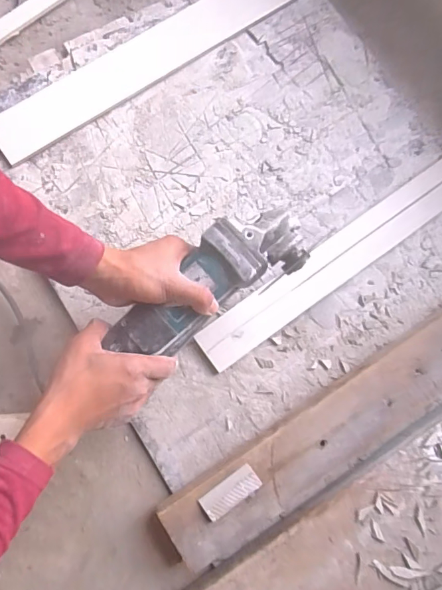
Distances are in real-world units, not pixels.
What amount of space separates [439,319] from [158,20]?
58.1cm

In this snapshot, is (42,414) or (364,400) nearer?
(42,414)

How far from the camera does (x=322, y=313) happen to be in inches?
24.35

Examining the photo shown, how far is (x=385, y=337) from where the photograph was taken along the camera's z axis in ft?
2.049

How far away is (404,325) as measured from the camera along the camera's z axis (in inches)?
24.91

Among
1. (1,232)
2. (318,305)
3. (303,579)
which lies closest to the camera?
(1,232)

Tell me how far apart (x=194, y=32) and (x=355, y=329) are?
497 millimetres

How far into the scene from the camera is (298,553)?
1.635 ft

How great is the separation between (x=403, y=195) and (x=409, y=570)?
1.561 ft

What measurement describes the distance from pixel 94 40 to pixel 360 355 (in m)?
0.593

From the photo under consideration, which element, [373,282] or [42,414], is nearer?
[42,414]

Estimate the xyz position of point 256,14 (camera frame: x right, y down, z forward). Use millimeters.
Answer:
(45, -427, 692)

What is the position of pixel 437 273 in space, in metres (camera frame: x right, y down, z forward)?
(0.290, -0.027, 0.659)

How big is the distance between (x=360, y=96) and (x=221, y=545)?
2.144 ft

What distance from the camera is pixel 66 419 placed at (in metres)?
0.370

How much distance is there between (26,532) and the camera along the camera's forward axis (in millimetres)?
491

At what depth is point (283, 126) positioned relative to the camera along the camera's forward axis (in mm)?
673

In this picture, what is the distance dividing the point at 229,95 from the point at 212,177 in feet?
0.453

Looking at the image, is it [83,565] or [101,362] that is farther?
[83,565]

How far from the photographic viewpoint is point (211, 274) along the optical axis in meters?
0.433

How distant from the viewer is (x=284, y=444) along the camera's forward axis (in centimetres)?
52.5

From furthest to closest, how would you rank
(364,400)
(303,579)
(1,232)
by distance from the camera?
(364,400)
(303,579)
(1,232)

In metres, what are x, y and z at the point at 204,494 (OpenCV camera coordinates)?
(-0.024, 0.232, 0.494)
